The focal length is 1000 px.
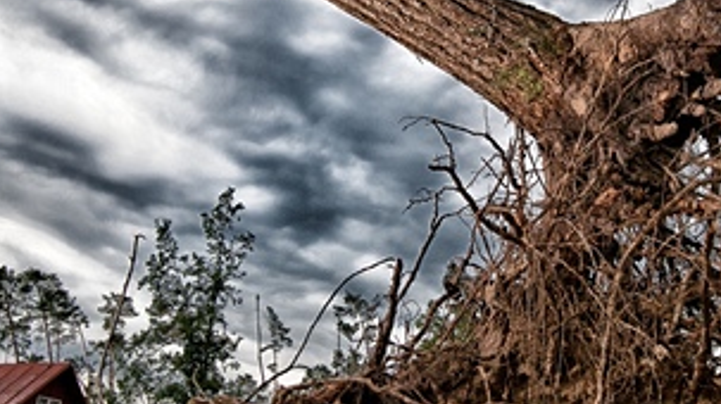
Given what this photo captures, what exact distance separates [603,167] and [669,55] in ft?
1.84

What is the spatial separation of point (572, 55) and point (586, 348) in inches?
55.7

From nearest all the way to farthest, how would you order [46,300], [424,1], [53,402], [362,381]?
[362,381]
[424,1]
[46,300]
[53,402]

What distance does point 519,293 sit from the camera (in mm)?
3049

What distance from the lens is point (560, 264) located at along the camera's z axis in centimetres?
305

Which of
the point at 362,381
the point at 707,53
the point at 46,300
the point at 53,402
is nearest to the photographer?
the point at 362,381

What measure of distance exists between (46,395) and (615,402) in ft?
61.5

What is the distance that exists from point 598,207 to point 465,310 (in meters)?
0.59

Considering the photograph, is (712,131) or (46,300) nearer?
(712,131)

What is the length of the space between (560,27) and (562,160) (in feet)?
2.61

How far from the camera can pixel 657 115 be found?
3516mm

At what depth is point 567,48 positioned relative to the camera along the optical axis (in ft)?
13.1

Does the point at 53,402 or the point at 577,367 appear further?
the point at 53,402

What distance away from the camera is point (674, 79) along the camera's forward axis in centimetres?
350

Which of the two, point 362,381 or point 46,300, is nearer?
point 362,381

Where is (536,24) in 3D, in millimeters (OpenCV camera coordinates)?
(731, -734, 4071)

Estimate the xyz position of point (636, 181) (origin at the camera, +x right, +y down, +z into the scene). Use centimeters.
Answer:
(97, -7, 344)

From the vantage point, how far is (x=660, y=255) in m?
3.04

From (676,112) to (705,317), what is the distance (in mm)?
1082

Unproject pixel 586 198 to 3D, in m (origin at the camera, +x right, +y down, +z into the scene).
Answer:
(0.76, -0.01, 3.32)

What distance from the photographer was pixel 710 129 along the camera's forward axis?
11.4ft

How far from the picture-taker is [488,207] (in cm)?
310

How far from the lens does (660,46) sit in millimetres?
3629
